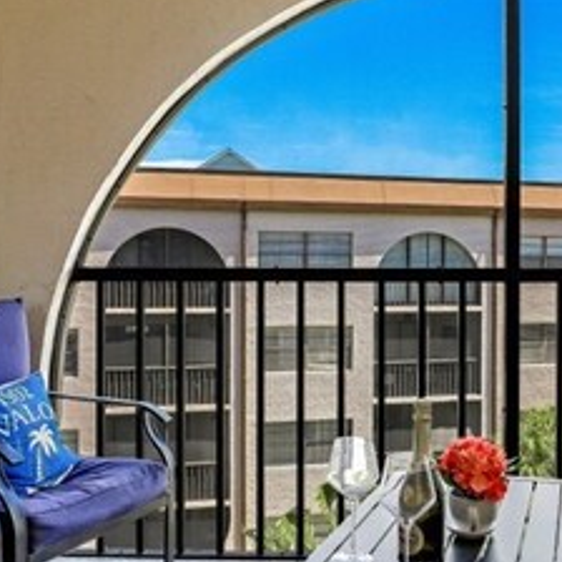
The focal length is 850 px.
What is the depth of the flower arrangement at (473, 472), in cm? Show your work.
Opposite edges: (438, 468), (508, 468)
Actual span ~ 15.4 cm
Span in the image = 508 - 438 = 70 px
Distance from the camera = focal length * actual span / span in the image = 850 * 15.4 / 70 = 187.0 cm
